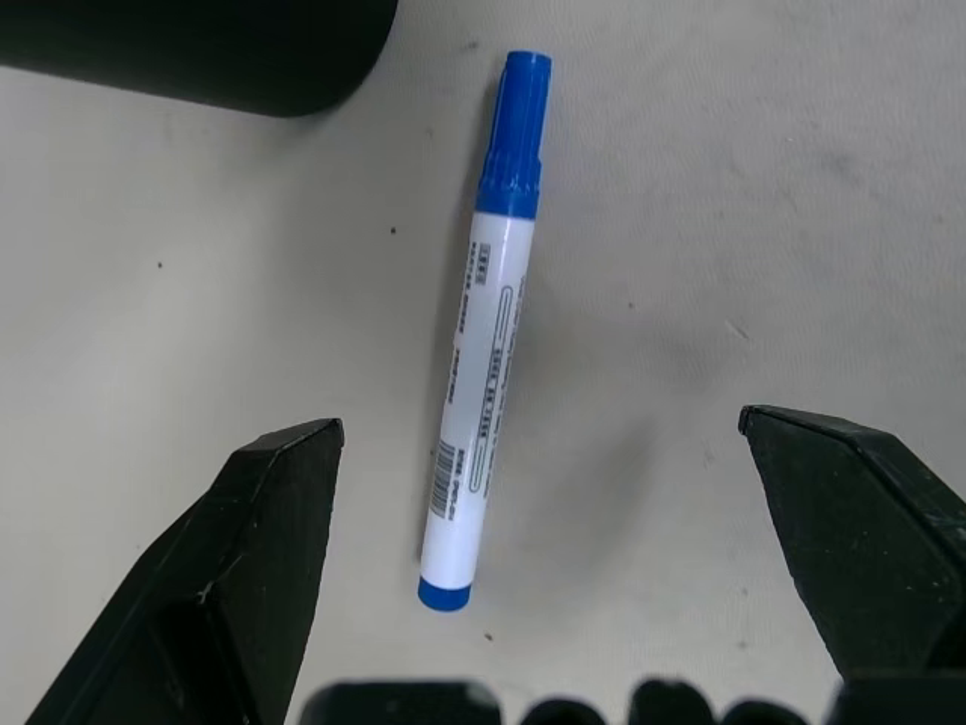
### Hey, how wide's the white marker at <483, 325>?
Options: 1.3 cm | 2.6 cm
1.3 cm

### In the real world, how long is the white marker at <483, 325>?
Options: 6.4 cm | 13.2 cm
13.2 cm

### How far back from the lens is the white marker at <483, 325>?
Options: 13.2 cm | 23.5 cm
13.2 cm

